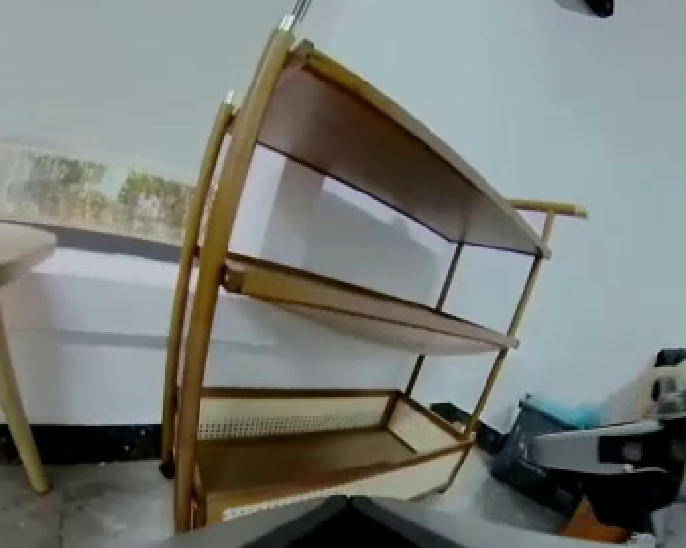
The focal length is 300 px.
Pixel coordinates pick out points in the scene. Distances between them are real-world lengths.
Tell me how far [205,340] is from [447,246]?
2.649 ft

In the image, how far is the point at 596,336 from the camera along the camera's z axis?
85.4 centimetres

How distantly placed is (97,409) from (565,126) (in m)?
1.84

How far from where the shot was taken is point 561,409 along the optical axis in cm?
75.8

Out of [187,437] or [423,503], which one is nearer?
[187,437]

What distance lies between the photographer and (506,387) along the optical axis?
1.02 metres

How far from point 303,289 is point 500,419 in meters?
1.11

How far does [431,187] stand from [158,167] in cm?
57.4

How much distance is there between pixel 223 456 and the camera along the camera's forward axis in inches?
20.36

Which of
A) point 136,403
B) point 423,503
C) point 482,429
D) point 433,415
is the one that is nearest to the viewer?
point 136,403

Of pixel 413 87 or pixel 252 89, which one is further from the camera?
pixel 413 87

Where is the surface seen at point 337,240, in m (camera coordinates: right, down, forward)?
(-0.013, -0.076, 0.682)

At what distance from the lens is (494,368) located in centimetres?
65.1

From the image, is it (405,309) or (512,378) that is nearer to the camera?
(405,309)

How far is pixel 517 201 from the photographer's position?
0.71 metres

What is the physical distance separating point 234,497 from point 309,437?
1.395 feet

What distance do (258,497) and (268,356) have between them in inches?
13.66

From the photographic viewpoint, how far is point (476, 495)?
2.162ft

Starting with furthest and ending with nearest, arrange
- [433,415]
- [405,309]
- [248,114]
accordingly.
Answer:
1. [433,415]
2. [405,309]
3. [248,114]

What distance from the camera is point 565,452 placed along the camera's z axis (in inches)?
6.07

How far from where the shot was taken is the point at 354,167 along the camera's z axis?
52.3 cm

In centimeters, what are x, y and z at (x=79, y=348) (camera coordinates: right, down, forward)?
(-45.8, 10.1, 40.8)

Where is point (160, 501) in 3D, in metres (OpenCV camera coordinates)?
(-0.354, 0.403, 0.394)
